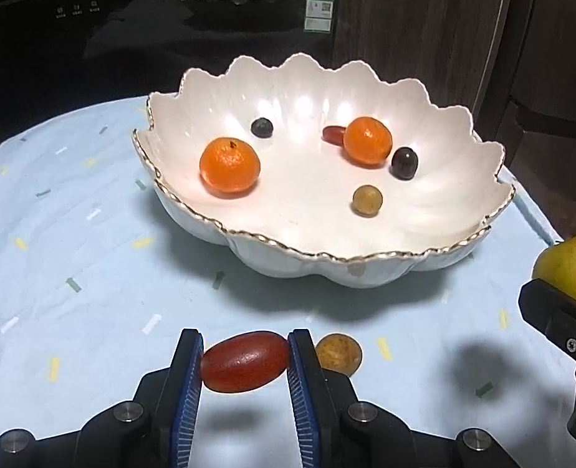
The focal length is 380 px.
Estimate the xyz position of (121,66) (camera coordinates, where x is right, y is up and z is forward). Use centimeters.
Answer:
(-25.0, 26.2, 51.5)

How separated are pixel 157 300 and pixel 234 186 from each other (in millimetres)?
104

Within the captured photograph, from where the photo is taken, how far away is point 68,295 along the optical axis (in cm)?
21.7

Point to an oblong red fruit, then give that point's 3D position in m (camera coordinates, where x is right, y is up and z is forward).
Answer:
(246, 360), at (-0.012, -0.038, 0.110)

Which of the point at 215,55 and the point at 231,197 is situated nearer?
the point at 231,197

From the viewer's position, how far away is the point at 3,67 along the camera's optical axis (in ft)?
1.479

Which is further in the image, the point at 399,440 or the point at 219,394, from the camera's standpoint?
the point at 219,394

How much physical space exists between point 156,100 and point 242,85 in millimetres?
107

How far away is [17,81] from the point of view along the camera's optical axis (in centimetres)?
47.6

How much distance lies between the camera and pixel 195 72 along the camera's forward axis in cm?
32.2

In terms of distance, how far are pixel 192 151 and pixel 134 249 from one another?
0.099 metres

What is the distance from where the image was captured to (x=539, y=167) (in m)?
0.653

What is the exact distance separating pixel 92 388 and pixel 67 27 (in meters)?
0.525

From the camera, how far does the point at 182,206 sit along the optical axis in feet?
0.636

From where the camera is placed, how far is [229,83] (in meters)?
0.349

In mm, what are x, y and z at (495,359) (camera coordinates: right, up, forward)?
(135, -78, 212)

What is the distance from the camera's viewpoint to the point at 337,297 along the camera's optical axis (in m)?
0.242

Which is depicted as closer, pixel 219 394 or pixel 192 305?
pixel 219 394
